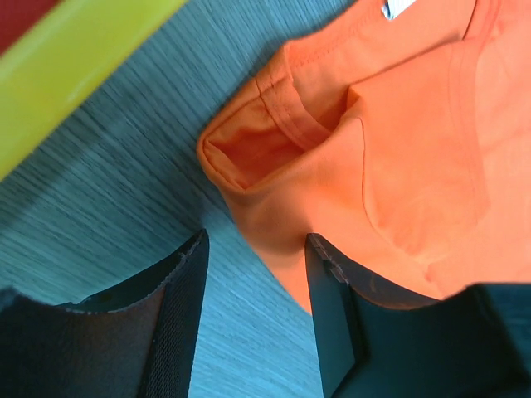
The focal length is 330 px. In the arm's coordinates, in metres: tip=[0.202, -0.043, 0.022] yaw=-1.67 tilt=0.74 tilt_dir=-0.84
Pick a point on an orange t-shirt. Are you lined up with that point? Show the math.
Orange t-shirt: pixel (378, 137)
Going straight down, the gripper lands at: (256, 238)
Gap right in the picture ≈ 0.081 m
Gap up in the picture ≈ 0.039 m
Picture right, in the arm's axes = (cos(yaw), sin(yaw)) = (cos(-1.67), sin(-1.67)) = (-0.099, -0.995)
Picture up, in the arm's axes = (-sin(yaw), cos(yaw)) = (0.995, -0.099)
Move = gap right × picture right + gap up × picture up = 0.081 × (-0.099, -0.995) + 0.039 × (0.995, -0.099) = (0.031, -0.084) m
Goal = tip + move = (0.202, -0.043) + (0.031, -0.084) = (0.233, -0.127) m
Distance to move = √(0.031² + (-0.084)²) = 0.090 m
Lined up (within 0.02 m)? 0.090 ≥ 0.02, so no
